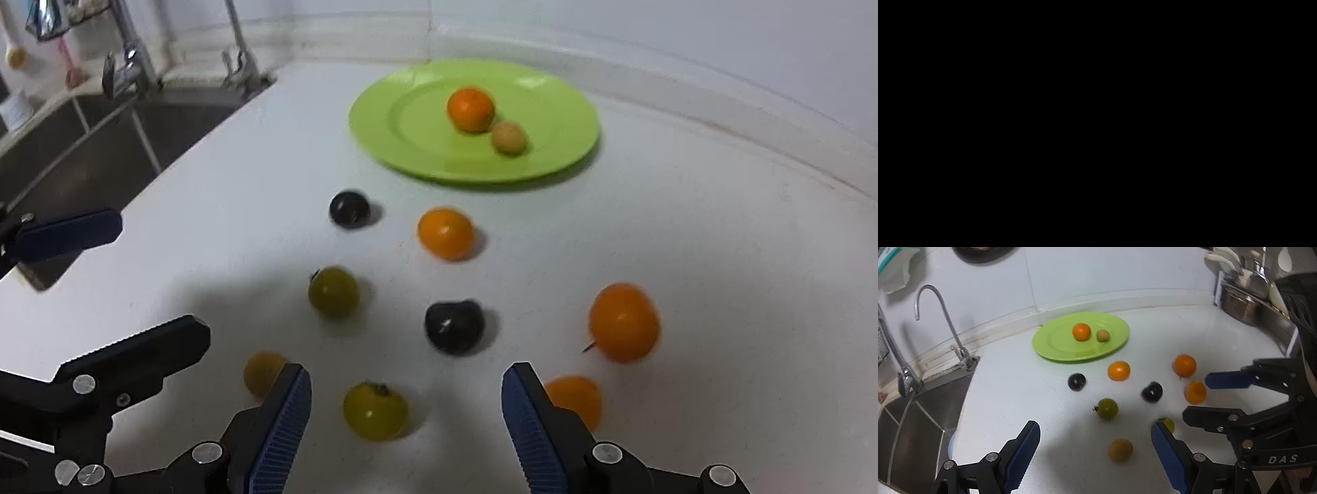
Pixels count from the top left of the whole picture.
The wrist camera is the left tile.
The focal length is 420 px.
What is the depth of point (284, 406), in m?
0.10
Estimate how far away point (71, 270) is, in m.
0.29
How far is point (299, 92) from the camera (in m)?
0.45
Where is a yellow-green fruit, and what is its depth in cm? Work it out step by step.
Pixel: (374, 411)
Endpoints: (342, 412), (411, 412)
Size in the image = 411 - 342 = 69 px
True size ≈ 3.1 cm
Distance from the camera = focal length × true size / size in the image = 420 × 3.1 / 69 = 18.9 cm
